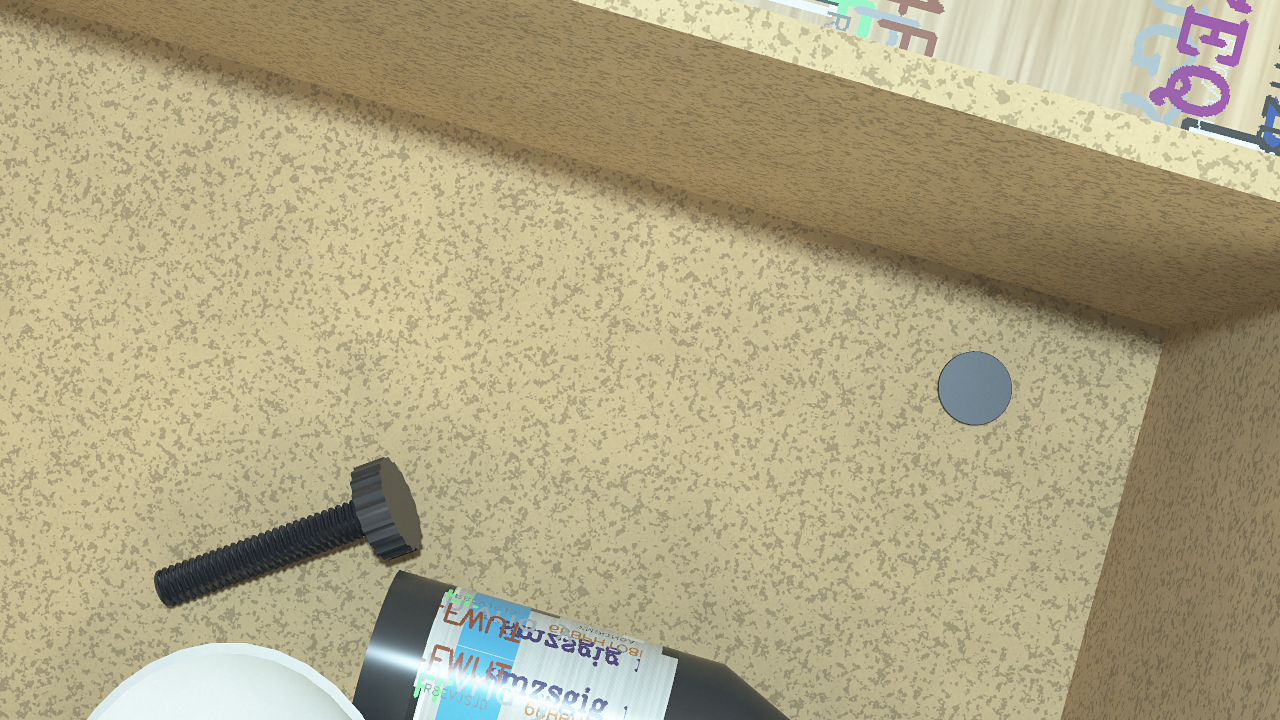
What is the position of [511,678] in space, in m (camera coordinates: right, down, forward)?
(-0.035, 0.087, 0.568)

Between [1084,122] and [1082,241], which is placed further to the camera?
[1082,241]

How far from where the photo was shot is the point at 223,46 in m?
0.604

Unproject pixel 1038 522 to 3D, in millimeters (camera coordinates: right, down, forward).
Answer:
(119, 49, 620)

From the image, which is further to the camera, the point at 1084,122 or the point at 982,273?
the point at 982,273

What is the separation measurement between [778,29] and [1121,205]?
0.097 meters

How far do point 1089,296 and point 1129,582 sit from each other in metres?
0.084

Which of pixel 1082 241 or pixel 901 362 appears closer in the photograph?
pixel 1082 241

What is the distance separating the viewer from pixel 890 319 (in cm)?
62.4

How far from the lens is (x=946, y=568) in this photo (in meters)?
0.619

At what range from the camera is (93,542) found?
620 millimetres

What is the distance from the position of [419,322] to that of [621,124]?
0.115 metres

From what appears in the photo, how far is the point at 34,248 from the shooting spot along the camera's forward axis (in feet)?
2.049

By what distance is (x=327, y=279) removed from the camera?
62.4cm

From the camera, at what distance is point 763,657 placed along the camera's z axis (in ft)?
2.027

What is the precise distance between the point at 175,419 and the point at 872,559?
0.213 m

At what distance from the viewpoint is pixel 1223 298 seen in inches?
21.27
